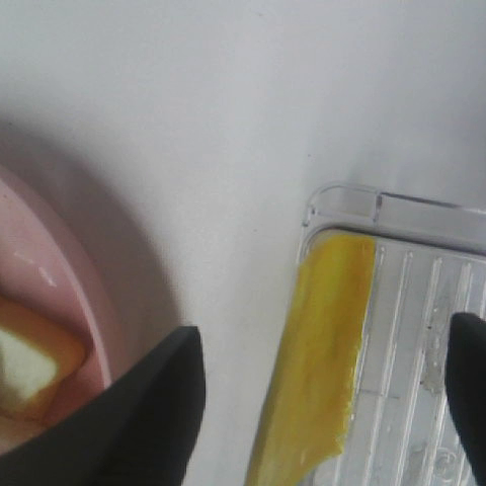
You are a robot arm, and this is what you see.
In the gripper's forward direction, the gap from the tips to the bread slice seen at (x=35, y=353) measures 5 centimetres.
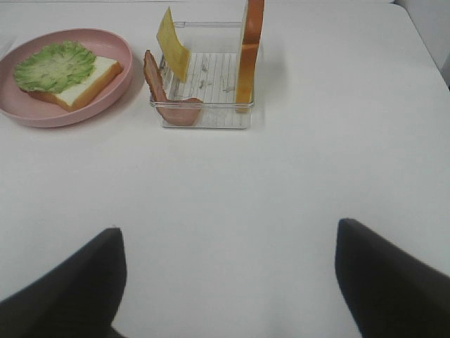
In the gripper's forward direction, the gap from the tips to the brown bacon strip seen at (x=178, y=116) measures 35 centimetres.
